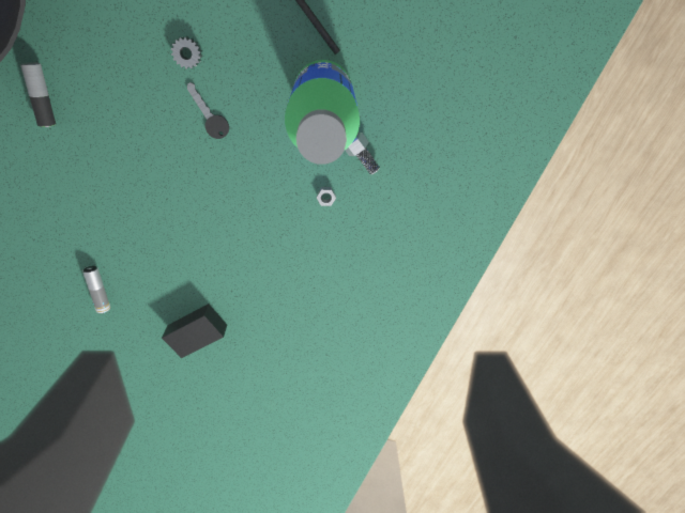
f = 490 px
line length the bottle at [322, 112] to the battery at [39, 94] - 27 cm
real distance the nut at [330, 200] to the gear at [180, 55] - 18 cm
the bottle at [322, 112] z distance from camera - 28 cm
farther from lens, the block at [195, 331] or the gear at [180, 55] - the block
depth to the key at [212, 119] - 42 cm
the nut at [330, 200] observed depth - 46 cm
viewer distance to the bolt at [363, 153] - 43 cm
